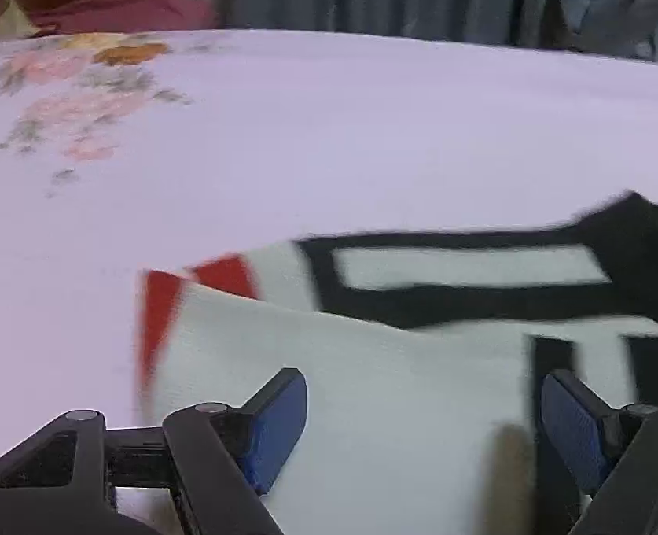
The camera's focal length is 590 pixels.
(1) camera to the spot at (593, 10) distance pls
A) 118.7 cm
B) 236.4 cm
Solution: A) 118.7 cm
(2) Of the spot at (326, 435) and the spot at (46, 260), which sits deeper in the scene?
A) the spot at (46, 260)
B) the spot at (326, 435)
Solution: A) the spot at (46, 260)
(3) Is the spot at (55, 298) more than 40 cm from where the picture was taken?
A) No
B) Yes
Solution: A) No
(4) Depth to the spot at (384, 215), please.
A) 24.5 cm
B) 5.6 cm
C) 2.6 cm
D) 11.7 cm
Solution: A) 24.5 cm
(5) So is the spot at (372, 241) further from the camera than 9.5 cm, would you say?
A) Yes
B) No
Solution: A) Yes
(6) Is the separation between the spot at (246, 304) and the camera under 40 cm?
A) Yes
B) No
Solution: A) Yes
(7) What's the as-the-crow-flies distance from the spot at (46, 260) to the spot at (246, 304)?
A) 9.5 cm
B) 4.7 cm
Solution: A) 9.5 cm
